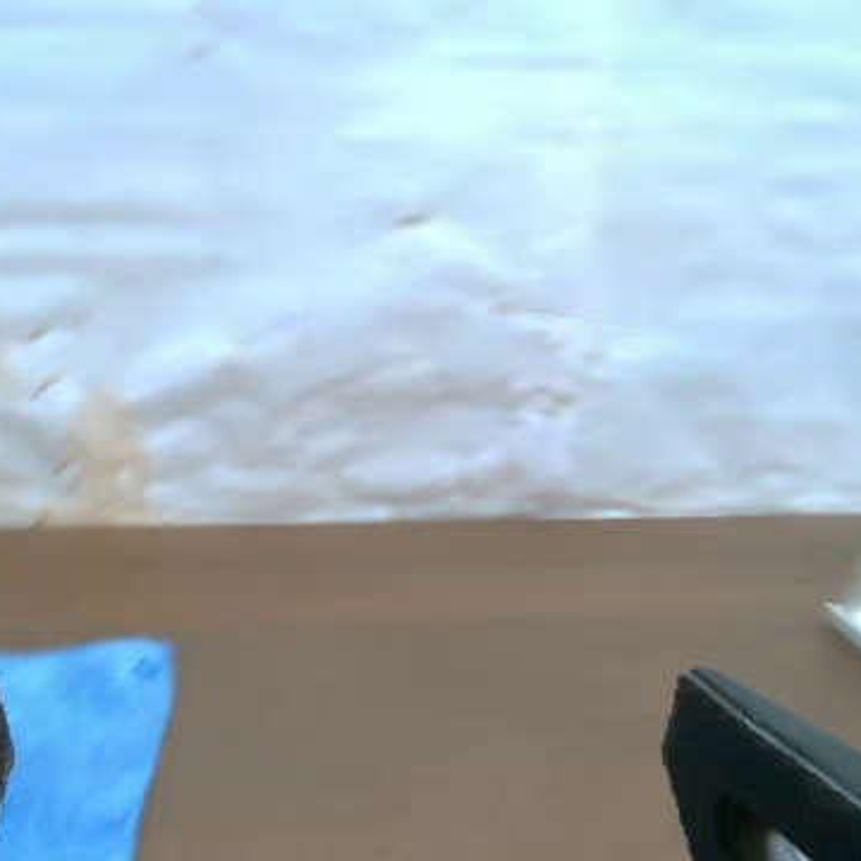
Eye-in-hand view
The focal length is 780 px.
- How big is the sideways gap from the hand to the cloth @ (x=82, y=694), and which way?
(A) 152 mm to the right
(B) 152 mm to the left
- B
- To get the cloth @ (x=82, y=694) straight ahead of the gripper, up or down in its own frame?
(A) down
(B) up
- A
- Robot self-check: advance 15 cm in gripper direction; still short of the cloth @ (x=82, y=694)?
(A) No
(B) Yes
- B
